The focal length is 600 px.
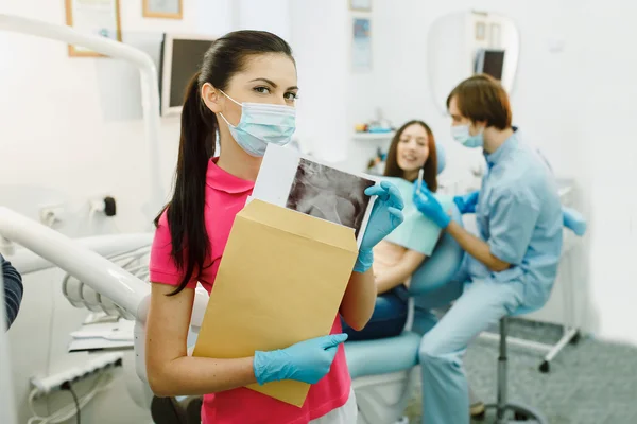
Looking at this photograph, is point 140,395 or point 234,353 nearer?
point 234,353

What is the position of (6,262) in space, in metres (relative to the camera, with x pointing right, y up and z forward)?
(-0.64, -0.10, 1.23)

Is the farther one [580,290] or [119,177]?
[580,290]

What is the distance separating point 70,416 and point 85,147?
1019 millimetres

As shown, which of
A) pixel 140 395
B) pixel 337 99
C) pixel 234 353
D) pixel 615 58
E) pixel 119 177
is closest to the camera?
pixel 234 353

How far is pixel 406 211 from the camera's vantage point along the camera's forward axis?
2088mm

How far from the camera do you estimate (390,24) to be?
3615 millimetres

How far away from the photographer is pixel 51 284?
2.18m

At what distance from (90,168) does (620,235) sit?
257cm

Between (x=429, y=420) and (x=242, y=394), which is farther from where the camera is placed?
(x=429, y=420)

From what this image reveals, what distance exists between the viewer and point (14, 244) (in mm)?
1902

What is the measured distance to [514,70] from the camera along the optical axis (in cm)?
322

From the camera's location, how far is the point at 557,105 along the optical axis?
313 centimetres

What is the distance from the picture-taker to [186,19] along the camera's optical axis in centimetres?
271

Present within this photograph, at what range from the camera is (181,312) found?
0.96 m

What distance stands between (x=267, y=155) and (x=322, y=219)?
0.43 ft

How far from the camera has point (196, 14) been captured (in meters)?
2.78

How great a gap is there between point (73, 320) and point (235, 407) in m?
1.48

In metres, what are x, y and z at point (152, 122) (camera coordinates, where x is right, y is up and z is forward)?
(-0.57, 0.31, 2.05)

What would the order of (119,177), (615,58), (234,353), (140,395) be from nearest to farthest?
1. (234,353)
2. (140,395)
3. (119,177)
4. (615,58)

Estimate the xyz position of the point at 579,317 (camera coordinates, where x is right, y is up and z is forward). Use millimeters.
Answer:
(1419, -575, 3260)

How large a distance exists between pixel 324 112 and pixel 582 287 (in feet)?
5.74

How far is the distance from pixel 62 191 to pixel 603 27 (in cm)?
261
